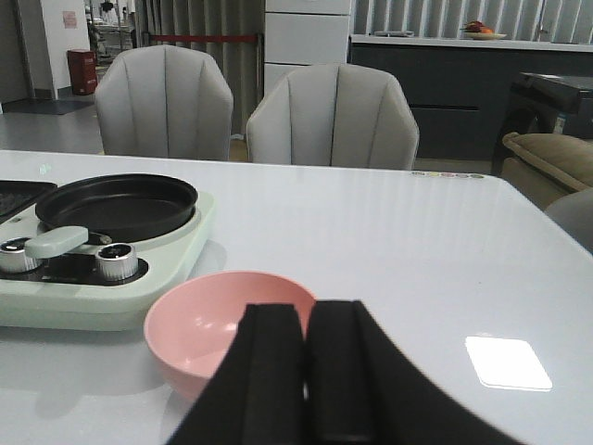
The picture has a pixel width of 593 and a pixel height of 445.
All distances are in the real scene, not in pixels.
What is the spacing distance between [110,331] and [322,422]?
384 mm

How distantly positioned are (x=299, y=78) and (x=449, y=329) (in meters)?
1.039

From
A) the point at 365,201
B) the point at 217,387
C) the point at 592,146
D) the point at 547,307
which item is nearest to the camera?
the point at 217,387

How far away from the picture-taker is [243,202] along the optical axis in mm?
717

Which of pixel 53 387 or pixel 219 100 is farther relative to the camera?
pixel 219 100

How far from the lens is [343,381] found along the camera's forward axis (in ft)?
0.278

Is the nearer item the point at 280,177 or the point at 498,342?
the point at 498,342

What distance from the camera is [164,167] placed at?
0.871m

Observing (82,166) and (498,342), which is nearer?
(498,342)

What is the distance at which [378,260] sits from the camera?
55.8 cm

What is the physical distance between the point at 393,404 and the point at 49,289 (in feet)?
1.198

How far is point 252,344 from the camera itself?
9.2 cm

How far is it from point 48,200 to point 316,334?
1.585 ft

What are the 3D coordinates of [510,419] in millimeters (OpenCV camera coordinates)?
(158, 152, 338)

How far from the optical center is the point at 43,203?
487mm

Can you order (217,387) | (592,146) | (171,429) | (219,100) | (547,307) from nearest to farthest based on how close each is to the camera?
(217,387) → (171,429) → (547,307) → (592,146) → (219,100)

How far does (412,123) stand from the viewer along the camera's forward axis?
1212 millimetres

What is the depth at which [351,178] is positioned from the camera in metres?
0.850

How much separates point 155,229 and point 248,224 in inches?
7.96

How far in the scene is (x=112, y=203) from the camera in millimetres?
544

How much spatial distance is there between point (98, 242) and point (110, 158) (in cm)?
52.5

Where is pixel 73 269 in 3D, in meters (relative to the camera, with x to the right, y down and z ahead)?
(-0.188, 0.049, 0.392)

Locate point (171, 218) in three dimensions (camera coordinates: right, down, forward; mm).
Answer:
(-124, 7, 462)
